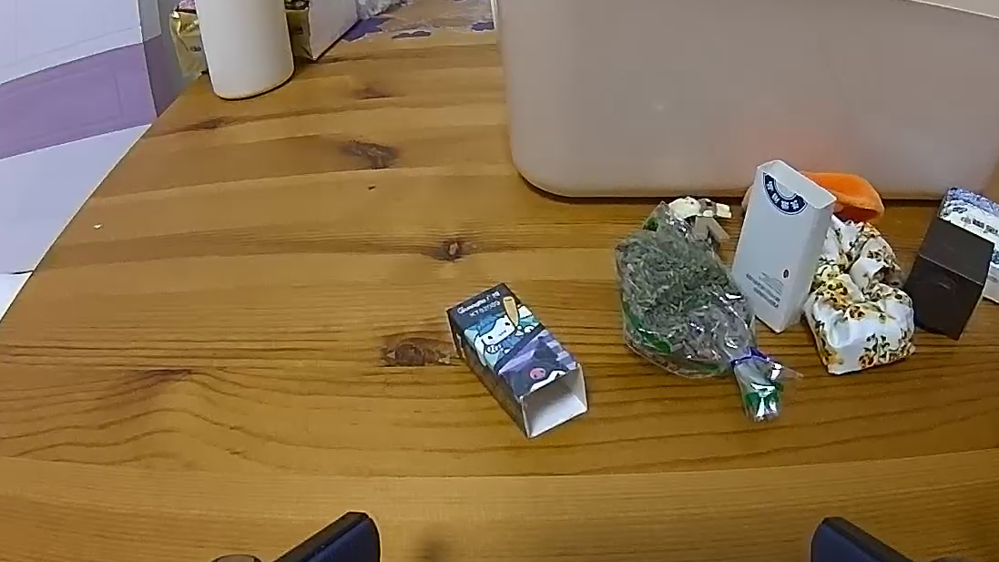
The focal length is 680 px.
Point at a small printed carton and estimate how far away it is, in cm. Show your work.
Location: (516, 357)
Edges: (470, 298), (569, 421)
Size in the image = √((569 - 470)² + (421 - 298)²) = 158 px
Physical size ≈ 5.5 cm
Depth = focal length · physical size / size in the image = 680 · 5.5 / 158 = 23.7 cm
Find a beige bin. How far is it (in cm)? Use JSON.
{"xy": [763, 66], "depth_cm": 26.4}
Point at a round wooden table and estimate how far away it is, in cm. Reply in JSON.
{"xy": [233, 273], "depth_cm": 27.7}
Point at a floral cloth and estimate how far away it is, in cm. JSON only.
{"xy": [857, 310], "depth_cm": 24.5}
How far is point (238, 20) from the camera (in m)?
0.37
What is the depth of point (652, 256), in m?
0.24
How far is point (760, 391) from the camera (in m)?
0.22
